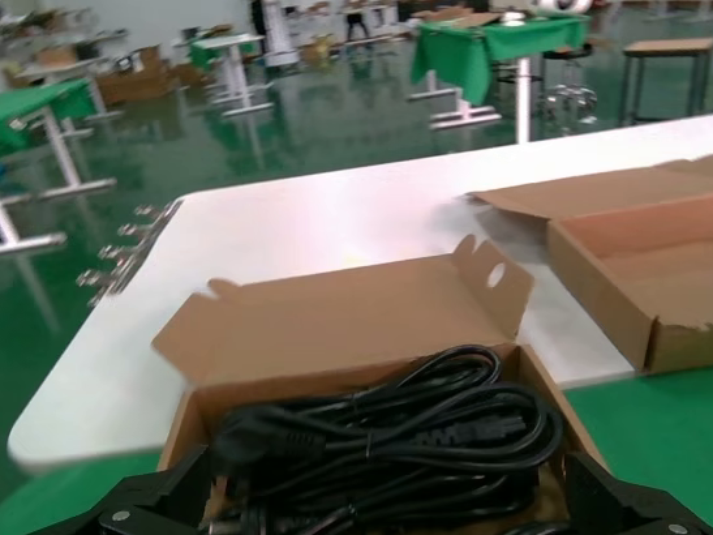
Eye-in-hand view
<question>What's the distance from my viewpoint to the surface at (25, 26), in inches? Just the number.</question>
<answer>220.0</answer>
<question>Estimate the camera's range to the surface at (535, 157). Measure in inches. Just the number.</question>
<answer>29.8</answer>
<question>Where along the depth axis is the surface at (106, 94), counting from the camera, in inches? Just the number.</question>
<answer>240.1</answer>
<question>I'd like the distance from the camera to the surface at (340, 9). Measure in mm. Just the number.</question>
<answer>6403</answer>
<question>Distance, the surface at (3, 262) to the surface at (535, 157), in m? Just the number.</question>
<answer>2.940</answer>
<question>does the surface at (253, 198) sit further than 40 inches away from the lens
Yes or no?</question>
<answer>no</answer>
